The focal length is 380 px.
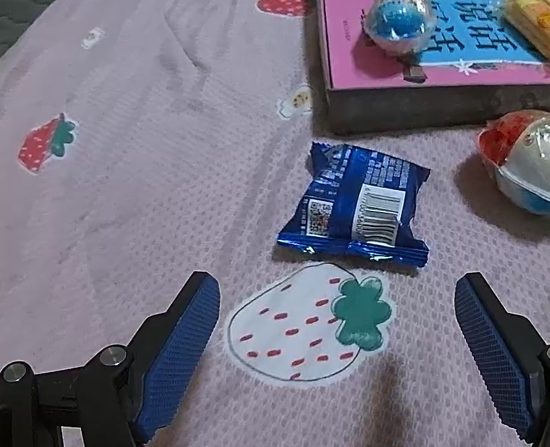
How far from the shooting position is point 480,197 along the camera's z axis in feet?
0.626

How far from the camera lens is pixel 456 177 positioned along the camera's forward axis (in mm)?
202

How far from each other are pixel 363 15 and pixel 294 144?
0.163m

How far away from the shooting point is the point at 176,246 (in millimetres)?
203

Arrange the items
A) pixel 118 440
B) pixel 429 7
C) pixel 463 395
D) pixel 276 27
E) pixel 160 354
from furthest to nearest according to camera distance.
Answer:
pixel 276 27, pixel 429 7, pixel 463 395, pixel 160 354, pixel 118 440

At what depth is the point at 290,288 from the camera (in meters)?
0.182

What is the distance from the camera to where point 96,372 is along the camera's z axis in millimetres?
76

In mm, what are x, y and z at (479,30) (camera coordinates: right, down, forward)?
(172, -165, 261)

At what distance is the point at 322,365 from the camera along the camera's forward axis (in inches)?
6.30

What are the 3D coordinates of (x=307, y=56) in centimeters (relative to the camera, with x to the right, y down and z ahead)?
(2.3, -12.9, 27.4)

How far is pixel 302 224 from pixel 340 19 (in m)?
0.213

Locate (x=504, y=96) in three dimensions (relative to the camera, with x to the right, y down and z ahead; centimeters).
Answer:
(14.5, -7.9, 20.1)

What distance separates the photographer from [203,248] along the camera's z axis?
0.200m

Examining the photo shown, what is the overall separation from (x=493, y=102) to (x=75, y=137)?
30.5cm

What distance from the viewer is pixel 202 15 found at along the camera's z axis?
1.072 feet

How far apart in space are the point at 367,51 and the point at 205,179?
6.26 inches

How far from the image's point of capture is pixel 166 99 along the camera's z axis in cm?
26.7

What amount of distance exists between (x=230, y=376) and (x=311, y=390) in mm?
37

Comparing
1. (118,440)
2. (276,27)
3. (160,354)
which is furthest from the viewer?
(276,27)

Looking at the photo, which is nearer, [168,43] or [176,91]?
[176,91]

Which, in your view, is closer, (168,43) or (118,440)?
(118,440)

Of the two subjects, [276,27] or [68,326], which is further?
[276,27]

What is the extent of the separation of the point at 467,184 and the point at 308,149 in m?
0.098
